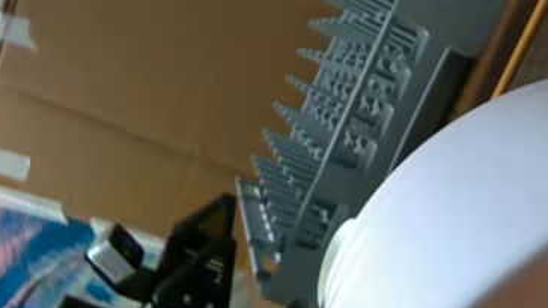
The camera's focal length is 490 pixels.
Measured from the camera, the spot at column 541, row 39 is 37.5 centimeters away.
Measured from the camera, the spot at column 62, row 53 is 97.0 centimeters away.
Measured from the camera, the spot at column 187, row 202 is 104.2 centimeters away.
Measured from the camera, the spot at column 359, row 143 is 47.4 centimeters away.
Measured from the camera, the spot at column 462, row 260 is 6.1 centimeters away.
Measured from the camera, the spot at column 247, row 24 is 97.1 centimeters away.
